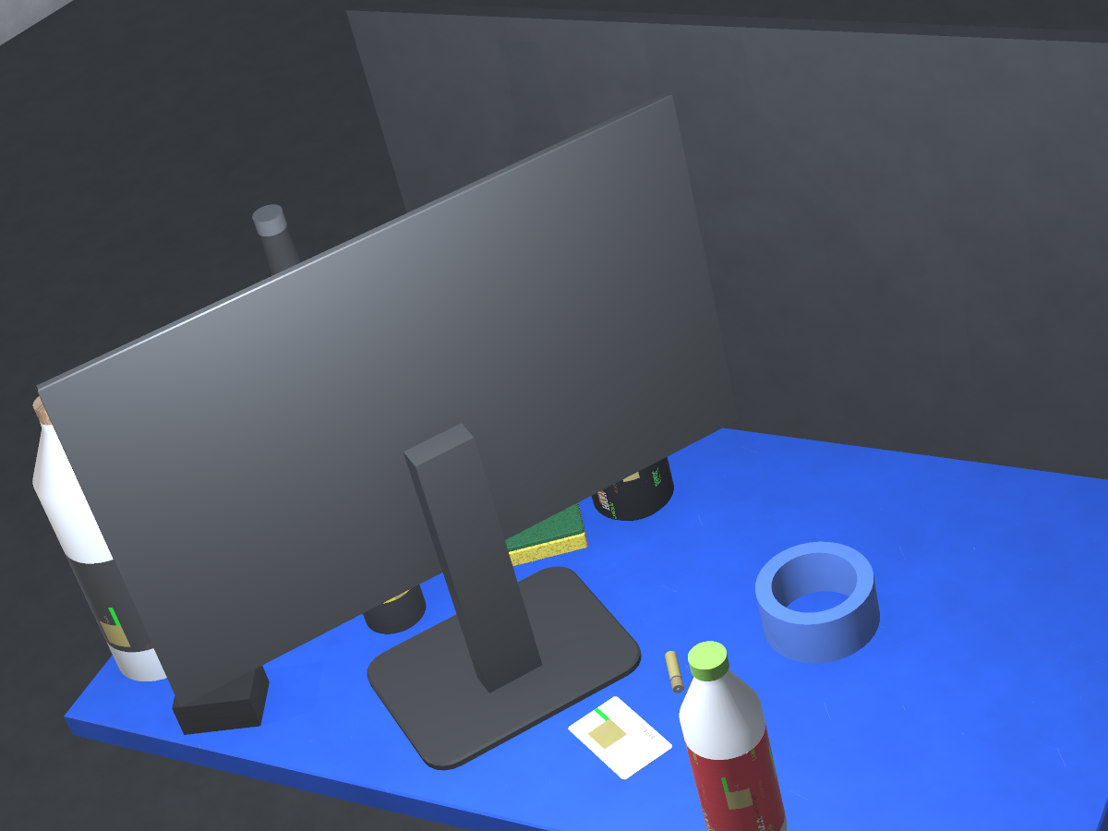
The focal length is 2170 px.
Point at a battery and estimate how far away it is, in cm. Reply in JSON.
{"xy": [674, 671], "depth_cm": 191.9}
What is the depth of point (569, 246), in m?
1.78
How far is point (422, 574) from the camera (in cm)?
187.8
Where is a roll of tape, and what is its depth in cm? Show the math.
Pixel: (821, 627)
Edge pixels: (759, 614), (875, 590)
Apparent size = sqrt((875 - 759)**2 + (614 - 590)**2) = 118 px
True size ~ 10.3 cm
Distance = focal length * true size / apparent size = 2170 * 10.3 / 118 = 189.4 cm
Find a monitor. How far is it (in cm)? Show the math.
Pixel: (415, 434)
Edge pixels: (143, 624), (724, 354)
Apparent size = sqrt((724 - 143)**2 + (624 - 354)**2) = 641 px
True size ~ 55.4 cm
Distance = focal length * true size / apparent size = 2170 * 55.4 / 641 = 187.5 cm
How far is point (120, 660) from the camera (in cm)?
206.5
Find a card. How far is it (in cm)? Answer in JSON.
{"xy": [620, 738], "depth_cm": 188.4}
